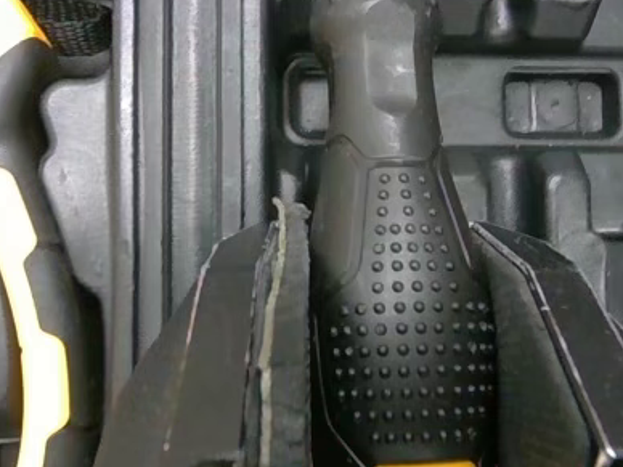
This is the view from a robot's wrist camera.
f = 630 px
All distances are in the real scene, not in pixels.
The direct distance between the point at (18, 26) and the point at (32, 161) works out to 2.4 centimeters.
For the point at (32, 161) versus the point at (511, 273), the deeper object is the point at (32, 161).
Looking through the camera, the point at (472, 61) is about 12.5 centimeters away.
